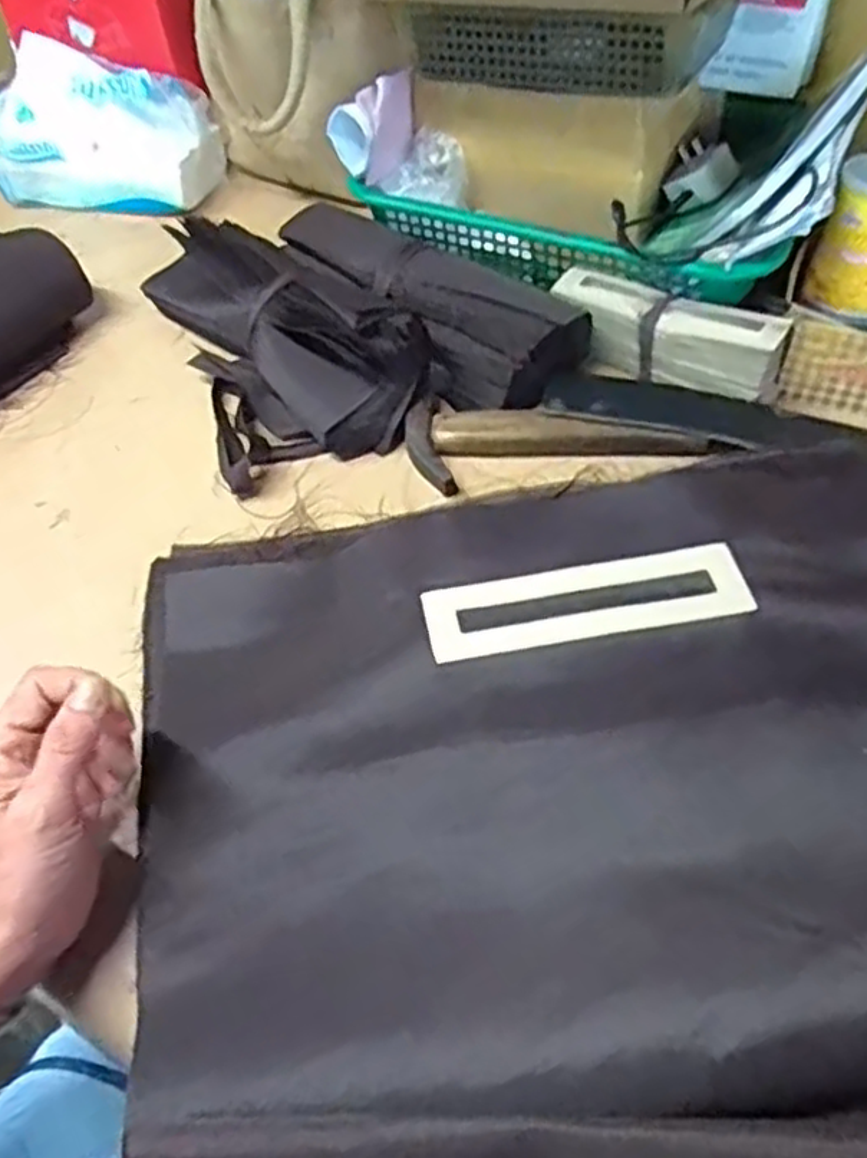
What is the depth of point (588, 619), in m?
0.440
